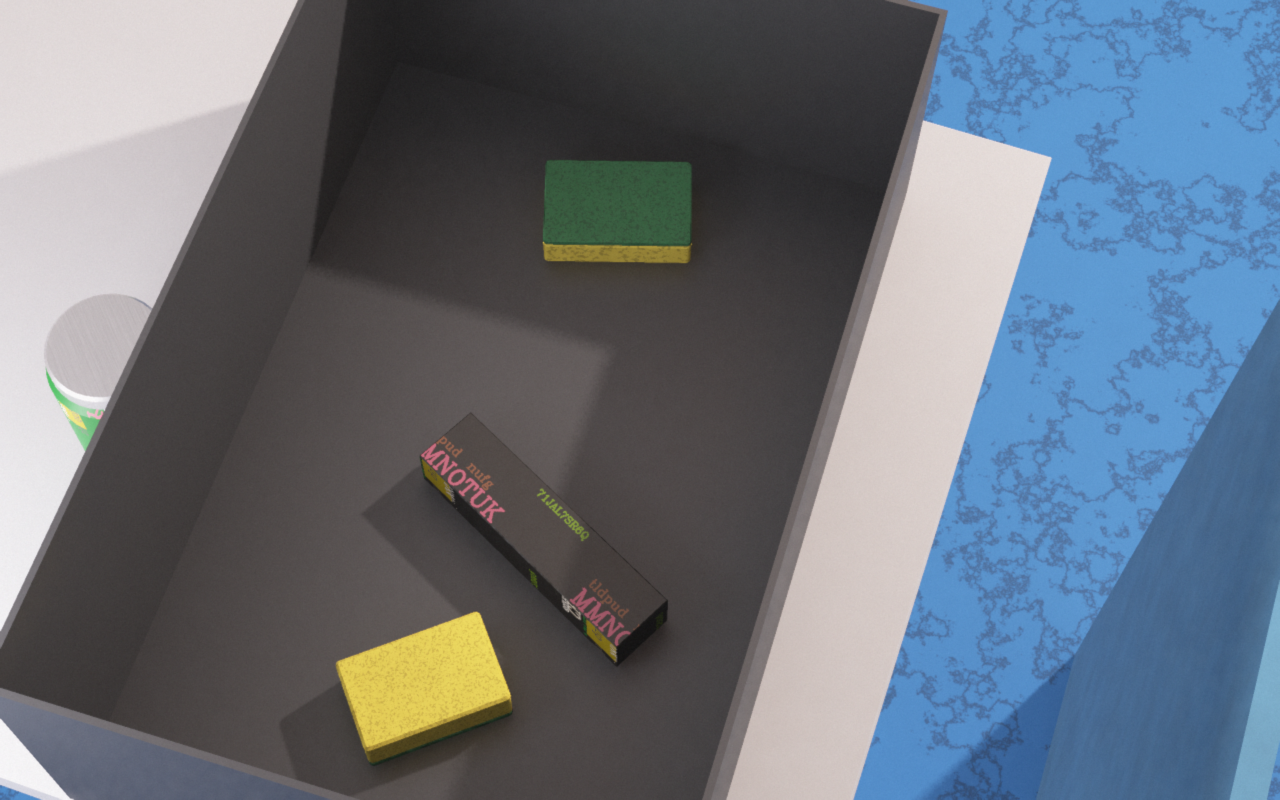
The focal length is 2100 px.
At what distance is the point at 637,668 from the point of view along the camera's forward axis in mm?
1376

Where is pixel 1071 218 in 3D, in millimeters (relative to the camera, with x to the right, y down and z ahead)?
(541, -228, 2632)

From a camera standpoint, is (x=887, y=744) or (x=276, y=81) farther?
(x=887, y=744)

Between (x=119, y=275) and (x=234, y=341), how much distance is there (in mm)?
162

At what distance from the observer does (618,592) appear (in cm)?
135.8

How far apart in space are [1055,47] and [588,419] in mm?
1493

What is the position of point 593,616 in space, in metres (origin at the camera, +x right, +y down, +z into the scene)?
(-0.030, 0.139, 1.351)

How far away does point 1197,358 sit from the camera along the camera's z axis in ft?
8.351

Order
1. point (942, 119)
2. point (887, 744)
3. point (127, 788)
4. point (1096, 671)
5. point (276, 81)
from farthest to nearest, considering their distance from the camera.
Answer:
point (942, 119) > point (887, 744) > point (1096, 671) > point (276, 81) > point (127, 788)

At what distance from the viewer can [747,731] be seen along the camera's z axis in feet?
4.463

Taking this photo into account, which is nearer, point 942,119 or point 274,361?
point 274,361

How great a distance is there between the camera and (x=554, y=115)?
5.141 feet

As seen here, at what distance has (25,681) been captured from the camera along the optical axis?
119.9 centimetres

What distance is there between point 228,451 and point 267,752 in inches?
8.56

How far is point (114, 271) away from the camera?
1509 mm

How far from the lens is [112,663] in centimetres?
133.4

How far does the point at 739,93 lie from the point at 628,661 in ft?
1.351
